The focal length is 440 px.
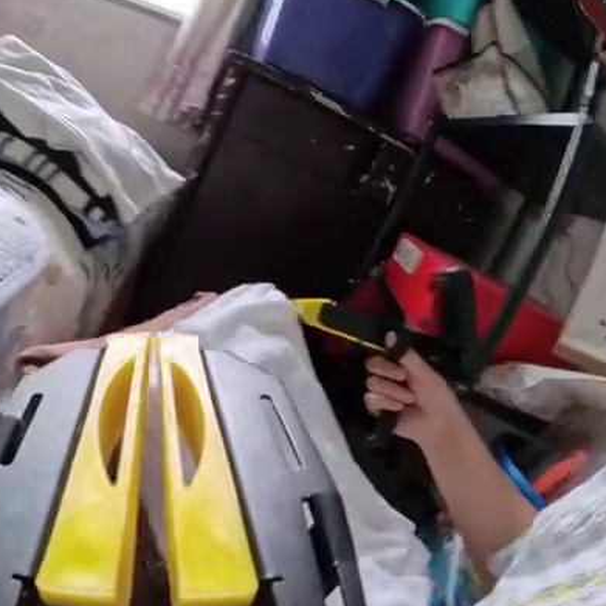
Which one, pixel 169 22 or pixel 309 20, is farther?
pixel 169 22

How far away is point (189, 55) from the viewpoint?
6.679 feet

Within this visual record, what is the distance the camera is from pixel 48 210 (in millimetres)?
612

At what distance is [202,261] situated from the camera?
5.839 ft

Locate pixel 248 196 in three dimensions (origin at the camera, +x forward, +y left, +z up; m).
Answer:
(1.716, 0.202, 0.426)

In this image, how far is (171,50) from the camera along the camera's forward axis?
6.702 feet

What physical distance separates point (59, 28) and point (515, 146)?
2383 millimetres

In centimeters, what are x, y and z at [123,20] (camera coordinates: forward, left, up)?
(208.0, 90.5, 166.5)

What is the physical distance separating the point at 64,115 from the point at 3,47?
0.27 m

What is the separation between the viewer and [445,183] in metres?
1.84

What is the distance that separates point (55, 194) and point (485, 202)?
180.5 cm

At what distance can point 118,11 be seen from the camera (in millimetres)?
2058

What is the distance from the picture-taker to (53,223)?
0.60 m

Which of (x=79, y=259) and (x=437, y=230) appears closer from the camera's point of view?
(x=79, y=259)

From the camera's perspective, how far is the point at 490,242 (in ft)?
6.38

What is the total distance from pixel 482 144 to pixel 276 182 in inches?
31.59

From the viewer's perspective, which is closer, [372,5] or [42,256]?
[42,256]

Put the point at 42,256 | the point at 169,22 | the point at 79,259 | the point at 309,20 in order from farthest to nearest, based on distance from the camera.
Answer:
the point at 169,22
the point at 309,20
the point at 79,259
the point at 42,256

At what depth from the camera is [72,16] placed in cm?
197.7

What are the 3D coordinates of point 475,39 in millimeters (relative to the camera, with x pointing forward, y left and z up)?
(1496, -723, 973)

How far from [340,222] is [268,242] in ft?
1.01

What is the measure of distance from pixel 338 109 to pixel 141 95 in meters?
1.27

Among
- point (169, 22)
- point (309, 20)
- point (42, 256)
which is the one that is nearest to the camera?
point (42, 256)
